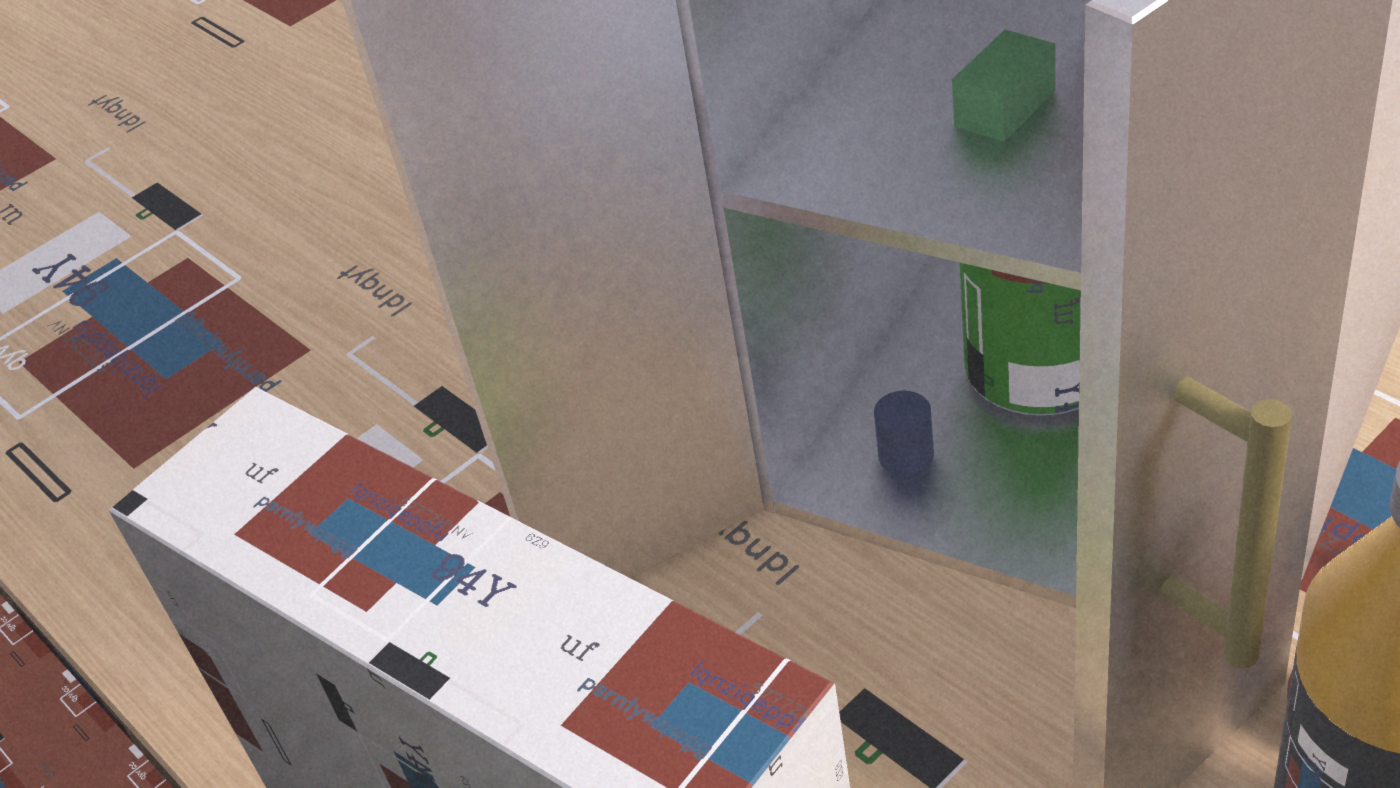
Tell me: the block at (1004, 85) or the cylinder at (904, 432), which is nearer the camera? the block
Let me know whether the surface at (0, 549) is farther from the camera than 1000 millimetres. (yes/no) no
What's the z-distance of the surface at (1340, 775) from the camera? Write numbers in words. five hundred forty-four millimetres
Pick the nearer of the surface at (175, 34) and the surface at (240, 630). the surface at (240, 630)
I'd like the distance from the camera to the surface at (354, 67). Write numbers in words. one thousand one hundred thirty-eight millimetres
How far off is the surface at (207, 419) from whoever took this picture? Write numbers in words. nine hundred five millimetres
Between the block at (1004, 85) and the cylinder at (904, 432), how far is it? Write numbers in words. one hundred eighty-two millimetres
